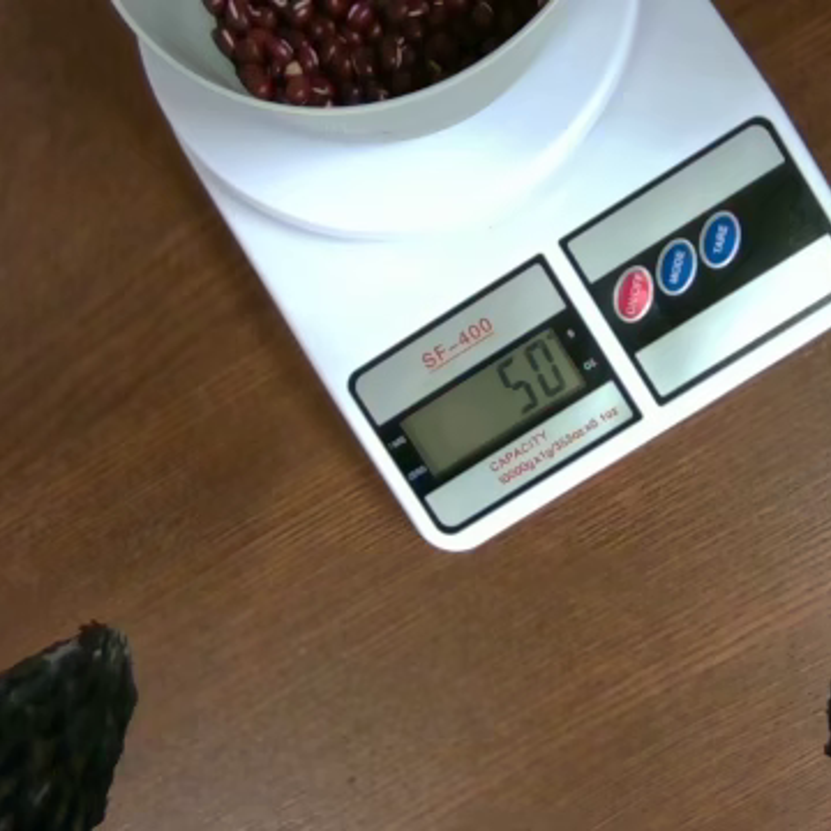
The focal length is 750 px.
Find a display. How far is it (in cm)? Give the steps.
Pixel: (532, 379)
Edges: (419, 452), (569, 356)
Size in pixels = sqrt((569 - 419)**2 + (452 - 356)**2) = 178 px
True size ~ 5.1 cm
Distance = focal length * true size / size in pixels = 750 * 5.1 / 178 = 21.5 cm
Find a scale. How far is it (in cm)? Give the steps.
Pixel: (543, 268)
Edges: (284, 314), (735, 42)
Size in pixels = sqrt((735 - 284)**2 + (314 - 42)**2) = 527 px
True size ~ 15.0 cm
Distance = focal length * true size / size in pixels = 750 * 15.0 / 527 = 21.3 cm
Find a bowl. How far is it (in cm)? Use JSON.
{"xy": [444, 107], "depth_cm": 17.9}
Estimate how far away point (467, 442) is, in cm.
21.7
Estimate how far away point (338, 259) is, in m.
0.217
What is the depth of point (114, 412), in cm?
24.7
